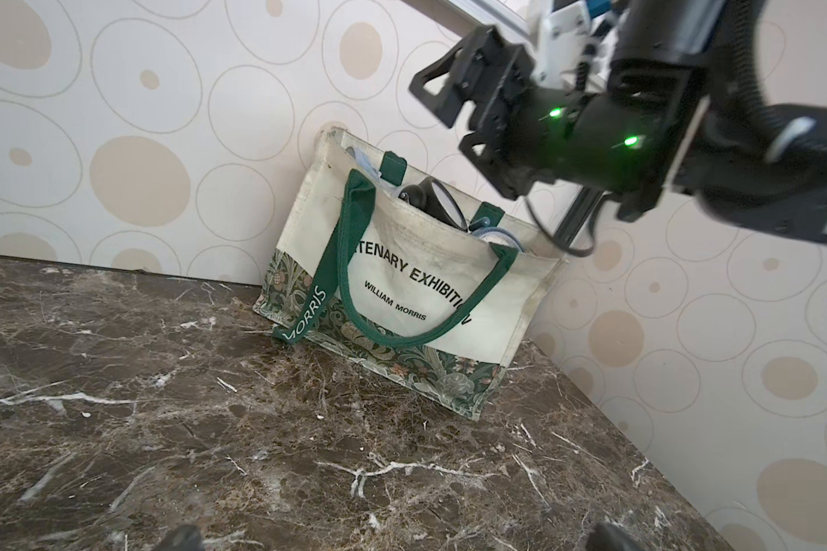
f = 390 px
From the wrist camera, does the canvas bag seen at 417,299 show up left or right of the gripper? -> right
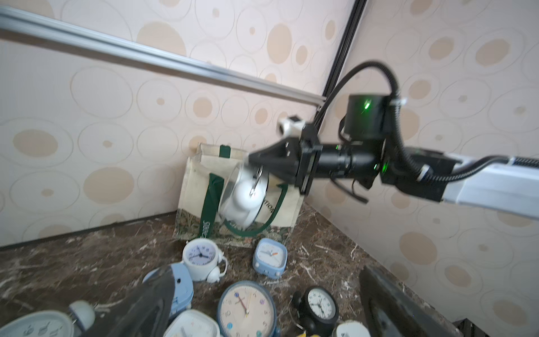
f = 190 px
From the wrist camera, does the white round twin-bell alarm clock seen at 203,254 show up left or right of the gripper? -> left
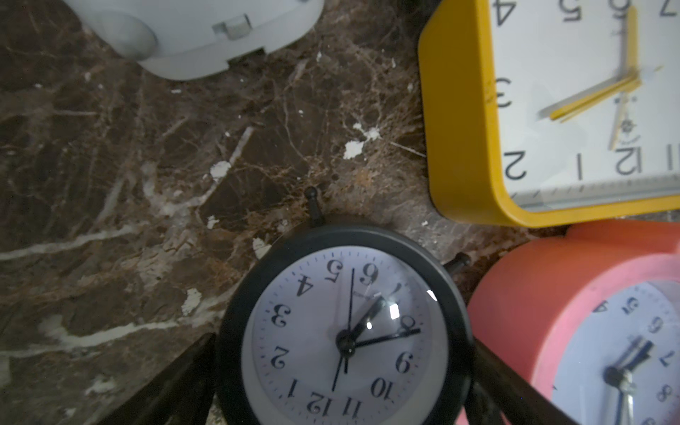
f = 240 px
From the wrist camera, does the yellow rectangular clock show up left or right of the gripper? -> right
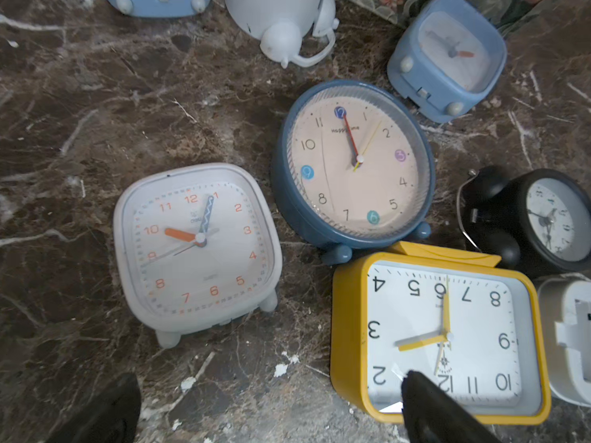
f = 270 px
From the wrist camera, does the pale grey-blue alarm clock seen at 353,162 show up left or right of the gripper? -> right
